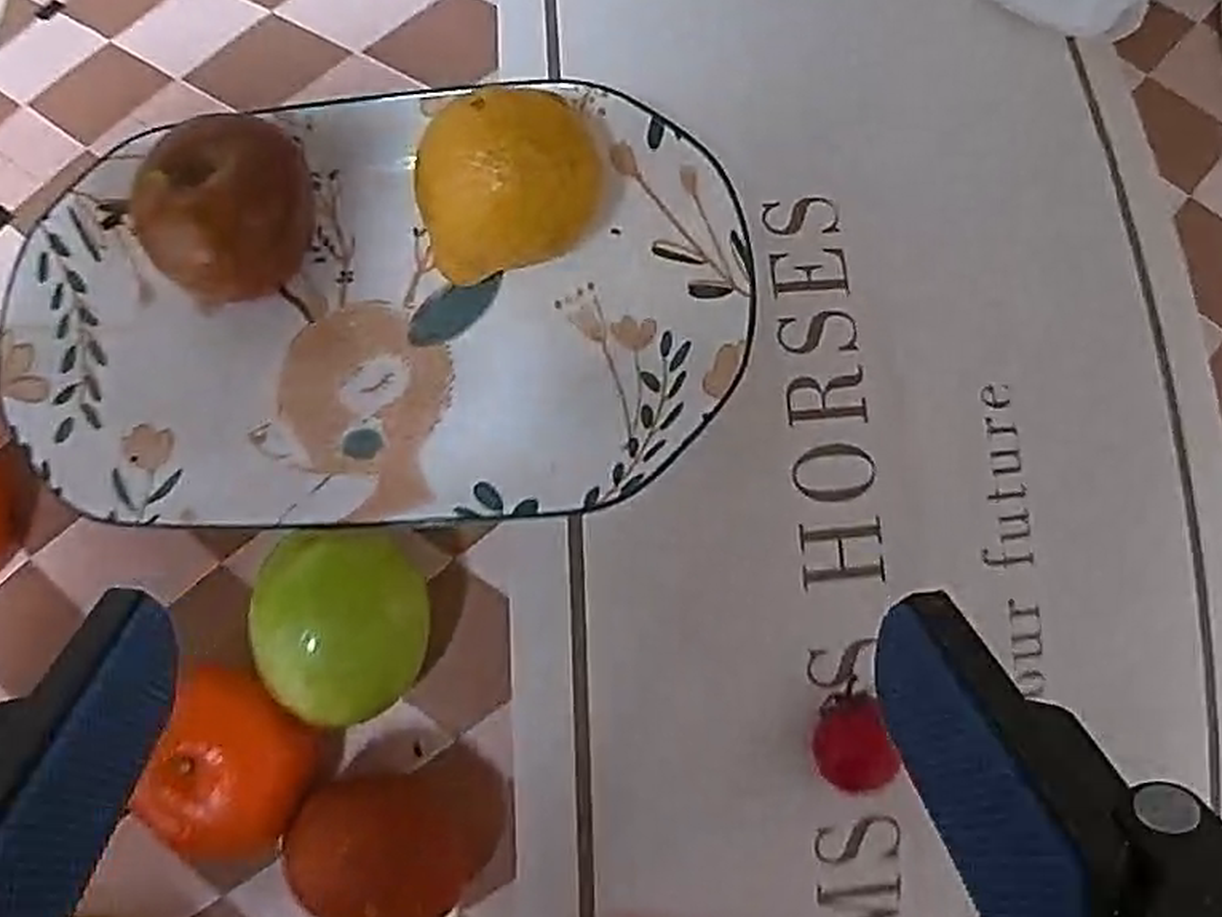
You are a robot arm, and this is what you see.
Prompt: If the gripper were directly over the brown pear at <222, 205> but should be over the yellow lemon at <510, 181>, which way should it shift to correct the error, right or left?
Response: Right.

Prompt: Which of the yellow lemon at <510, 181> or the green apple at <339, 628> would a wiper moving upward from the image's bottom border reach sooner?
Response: The green apple.

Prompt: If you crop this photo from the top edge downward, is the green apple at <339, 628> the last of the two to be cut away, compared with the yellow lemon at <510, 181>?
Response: Yes.

